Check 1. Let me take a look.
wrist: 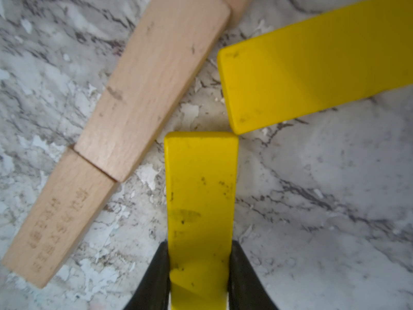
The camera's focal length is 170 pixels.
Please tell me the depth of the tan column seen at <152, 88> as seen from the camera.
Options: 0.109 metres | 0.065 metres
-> 0.065 metres
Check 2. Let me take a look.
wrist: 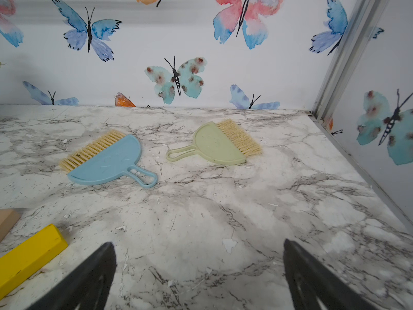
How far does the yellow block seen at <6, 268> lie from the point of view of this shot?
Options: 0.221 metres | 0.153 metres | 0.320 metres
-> 0.153 metres
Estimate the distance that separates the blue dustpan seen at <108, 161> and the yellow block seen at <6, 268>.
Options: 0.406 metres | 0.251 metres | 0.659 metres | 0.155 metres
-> 0.155 metres
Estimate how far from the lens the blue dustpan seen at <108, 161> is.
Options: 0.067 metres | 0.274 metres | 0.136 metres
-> 0.274 metres
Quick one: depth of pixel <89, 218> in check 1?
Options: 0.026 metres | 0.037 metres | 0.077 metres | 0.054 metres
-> 0.077 metres
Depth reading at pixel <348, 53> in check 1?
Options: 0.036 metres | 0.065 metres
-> 0.065 metres
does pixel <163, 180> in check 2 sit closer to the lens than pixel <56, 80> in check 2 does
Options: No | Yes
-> Yes
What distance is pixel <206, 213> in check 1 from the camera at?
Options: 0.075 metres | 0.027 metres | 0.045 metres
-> 0.075 metres
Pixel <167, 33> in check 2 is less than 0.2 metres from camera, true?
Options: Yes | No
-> No
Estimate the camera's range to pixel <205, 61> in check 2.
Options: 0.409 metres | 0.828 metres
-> 0.409 metres
